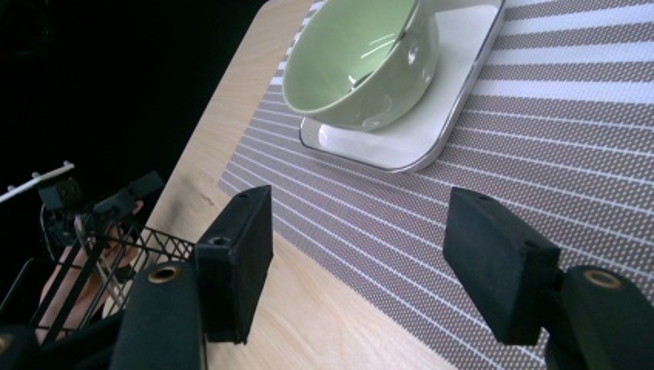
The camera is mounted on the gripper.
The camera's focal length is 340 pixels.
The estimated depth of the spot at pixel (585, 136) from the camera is 17 centimeters.
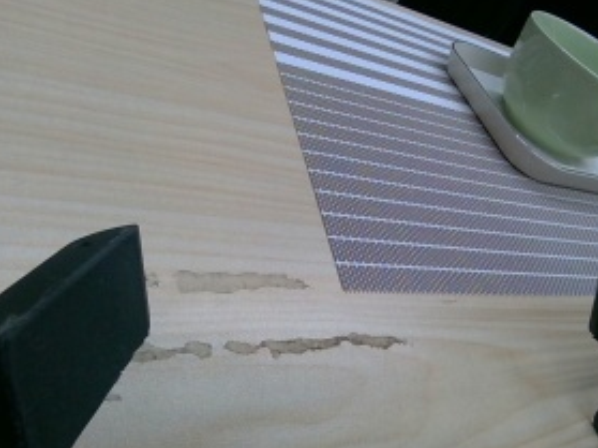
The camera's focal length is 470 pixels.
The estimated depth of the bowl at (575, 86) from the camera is 28 centimeters.
